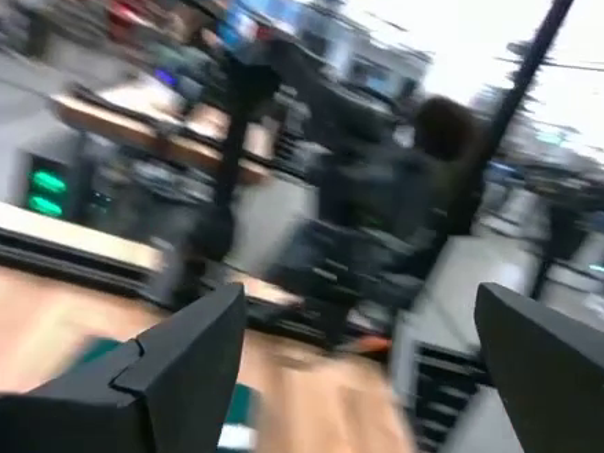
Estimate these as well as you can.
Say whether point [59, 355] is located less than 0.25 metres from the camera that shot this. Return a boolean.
False
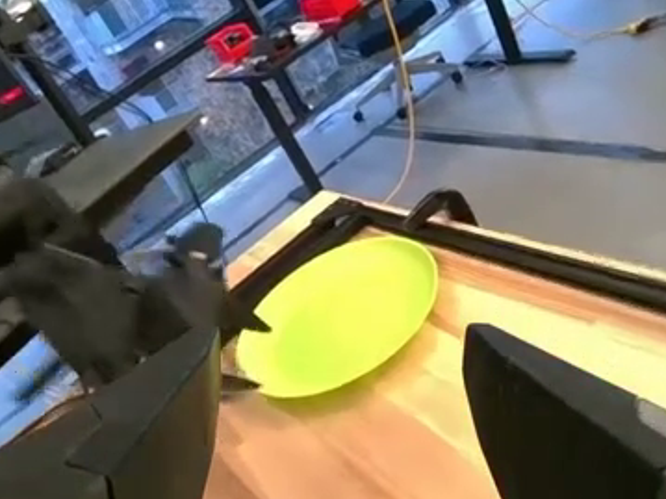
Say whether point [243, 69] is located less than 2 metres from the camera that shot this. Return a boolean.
False
